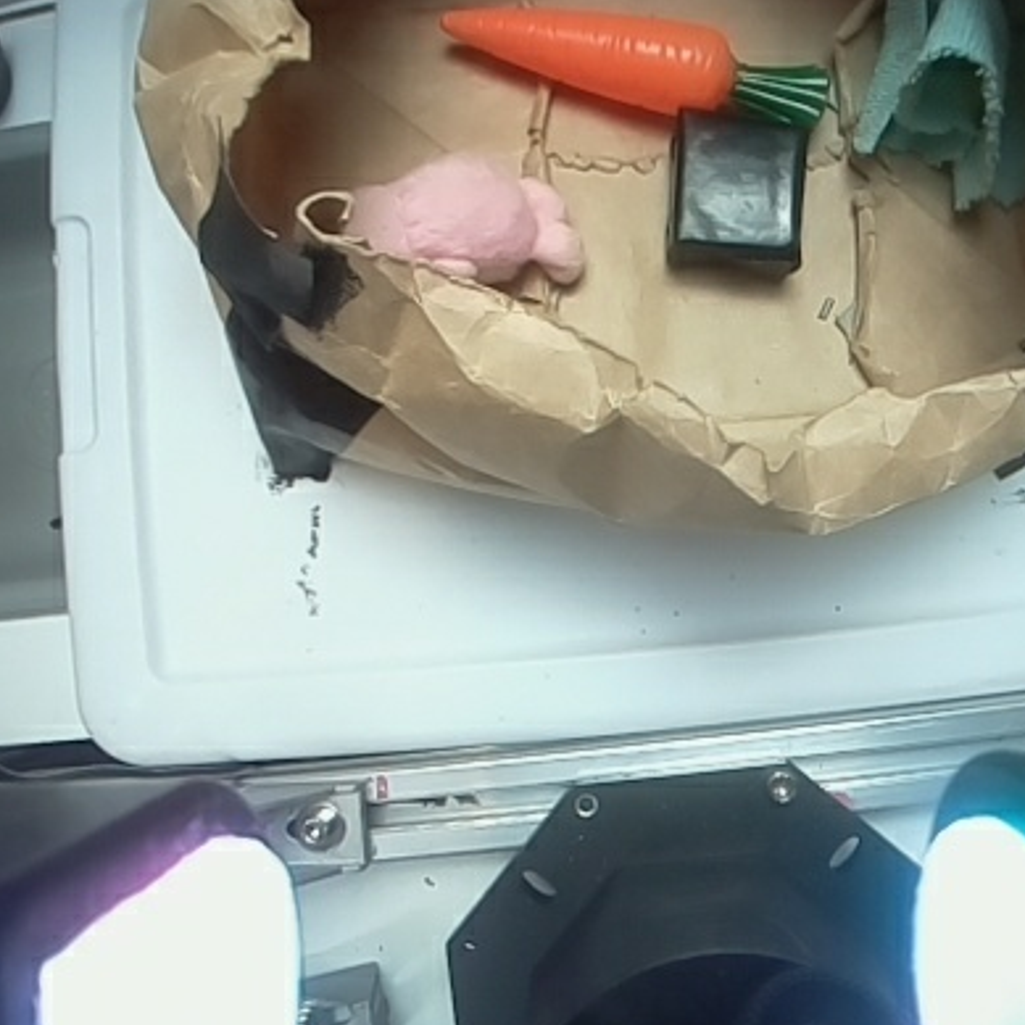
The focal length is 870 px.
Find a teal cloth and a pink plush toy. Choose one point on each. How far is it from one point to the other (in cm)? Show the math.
Teal cloth: at (970, 93), depth ≈ 25.2 cm
Pink plush toy: at (467, 217), depth ≈ 24.5 cm
Offset in the image plane ≈ 15.5 cm
Depth offset = 25.2 − 24.5 = 0.7 cm
Total distance = √(offset in the image plane² + depth offset²) = √(15.5² + 0.7²) = 15.5 cm
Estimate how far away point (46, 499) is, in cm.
29.5
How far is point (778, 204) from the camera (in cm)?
26.5
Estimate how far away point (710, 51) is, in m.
0.267
